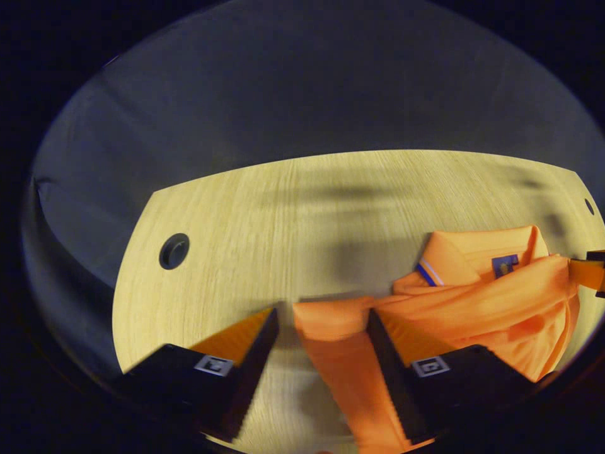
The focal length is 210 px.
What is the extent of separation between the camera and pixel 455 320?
0.367ft

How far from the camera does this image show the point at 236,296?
0.187 metres

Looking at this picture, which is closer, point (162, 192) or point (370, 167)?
point (370, 167)

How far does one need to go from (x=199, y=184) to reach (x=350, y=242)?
0.283 metres

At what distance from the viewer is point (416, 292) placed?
0.465ft

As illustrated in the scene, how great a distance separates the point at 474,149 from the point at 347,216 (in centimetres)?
26.7

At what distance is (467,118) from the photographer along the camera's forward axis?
0.167 m

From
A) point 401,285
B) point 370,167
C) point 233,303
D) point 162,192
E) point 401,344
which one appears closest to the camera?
point 401,344

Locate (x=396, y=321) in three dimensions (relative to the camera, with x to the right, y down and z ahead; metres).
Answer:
(0.065, 0.076, 0.117)

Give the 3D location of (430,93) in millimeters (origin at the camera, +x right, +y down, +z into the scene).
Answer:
(145, -184, 151)

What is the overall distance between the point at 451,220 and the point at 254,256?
0.731 ft

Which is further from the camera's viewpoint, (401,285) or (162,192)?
(162,192)

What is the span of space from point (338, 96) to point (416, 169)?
15.0cm

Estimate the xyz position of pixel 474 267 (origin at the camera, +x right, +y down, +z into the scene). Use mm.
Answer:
(161, 42, 135)

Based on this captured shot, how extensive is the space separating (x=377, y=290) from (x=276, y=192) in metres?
0.183

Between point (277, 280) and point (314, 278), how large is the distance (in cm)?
3.6

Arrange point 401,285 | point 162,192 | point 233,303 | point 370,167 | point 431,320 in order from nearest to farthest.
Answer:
1. point 431,320
2. point 401,285
3. point 233,303
4. point 370,167
5. point 162,192

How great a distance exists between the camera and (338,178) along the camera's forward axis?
250mm

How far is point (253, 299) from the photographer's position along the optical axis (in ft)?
0.594

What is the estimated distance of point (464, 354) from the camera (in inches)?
2.09

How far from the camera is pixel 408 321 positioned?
0.403 feet

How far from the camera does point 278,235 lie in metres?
0.221

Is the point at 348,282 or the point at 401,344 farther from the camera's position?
the point at 348,282
